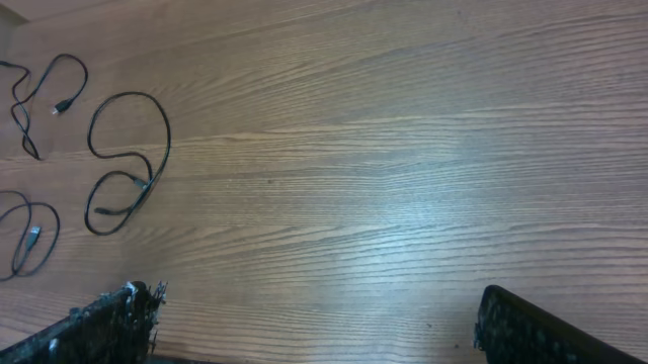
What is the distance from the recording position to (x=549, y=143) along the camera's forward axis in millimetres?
428

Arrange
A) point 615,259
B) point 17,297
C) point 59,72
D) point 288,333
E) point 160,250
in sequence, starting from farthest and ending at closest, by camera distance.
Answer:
point 59,72
point 17,297
point 160,250
point 288,333
point 615,259

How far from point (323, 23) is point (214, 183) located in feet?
1.115

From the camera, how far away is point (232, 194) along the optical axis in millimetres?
551

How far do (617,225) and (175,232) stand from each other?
0.631 metres

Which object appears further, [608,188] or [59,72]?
[59,72]

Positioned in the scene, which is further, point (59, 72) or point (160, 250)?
point (59, 72)

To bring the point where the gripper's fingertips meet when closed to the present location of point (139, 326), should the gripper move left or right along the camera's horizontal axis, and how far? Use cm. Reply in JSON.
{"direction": "left", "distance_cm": 4.9}

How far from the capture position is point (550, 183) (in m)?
0.417

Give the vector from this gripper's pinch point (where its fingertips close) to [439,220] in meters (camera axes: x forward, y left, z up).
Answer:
(0.351, -0.162, -0.021)

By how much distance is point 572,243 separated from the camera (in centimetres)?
39.5

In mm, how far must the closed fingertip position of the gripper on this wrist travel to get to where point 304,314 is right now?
408

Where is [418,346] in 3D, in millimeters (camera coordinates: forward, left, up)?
(419, -125, -213)

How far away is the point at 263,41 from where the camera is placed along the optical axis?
608 mm

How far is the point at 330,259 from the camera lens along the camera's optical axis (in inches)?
18.79

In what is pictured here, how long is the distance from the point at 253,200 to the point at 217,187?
76 millimetres

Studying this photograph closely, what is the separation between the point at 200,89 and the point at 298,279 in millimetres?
401

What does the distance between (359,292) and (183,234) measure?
1.032ft

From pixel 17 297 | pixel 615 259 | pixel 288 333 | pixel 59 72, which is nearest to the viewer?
pixel 615 259

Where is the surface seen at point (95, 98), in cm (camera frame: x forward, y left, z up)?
(70.8, 49.0, 17.8)

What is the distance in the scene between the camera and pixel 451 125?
0.471 metres

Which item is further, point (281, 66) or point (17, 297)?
point (17, 297)

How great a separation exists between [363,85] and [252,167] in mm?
227

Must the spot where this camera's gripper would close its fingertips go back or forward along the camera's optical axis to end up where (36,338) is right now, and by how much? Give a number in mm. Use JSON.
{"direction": "back", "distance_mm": 32}

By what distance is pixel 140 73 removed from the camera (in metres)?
0.685

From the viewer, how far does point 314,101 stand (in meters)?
0.546

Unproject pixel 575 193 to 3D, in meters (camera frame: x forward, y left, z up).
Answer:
(0.406, -0.318, -0.017)
